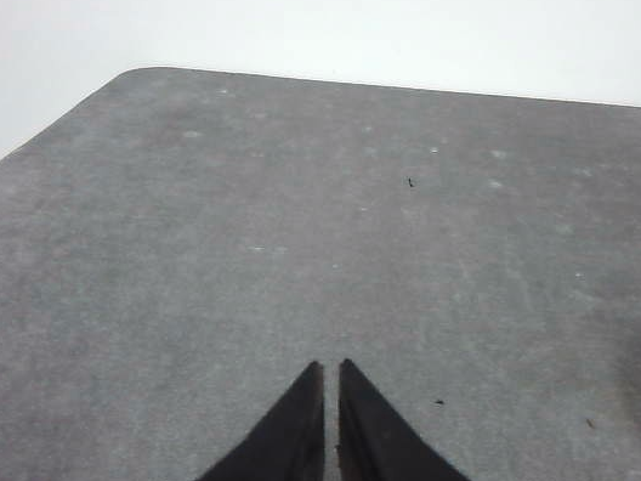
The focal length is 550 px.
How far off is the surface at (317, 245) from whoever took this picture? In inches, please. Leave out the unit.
15.3
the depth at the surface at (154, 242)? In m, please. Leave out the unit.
0.381
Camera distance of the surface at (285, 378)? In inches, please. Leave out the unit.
11.1
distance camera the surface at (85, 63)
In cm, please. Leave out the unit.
70.8
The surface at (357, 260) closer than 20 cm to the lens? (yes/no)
no
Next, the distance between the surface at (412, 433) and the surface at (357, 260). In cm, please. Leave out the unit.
28.6
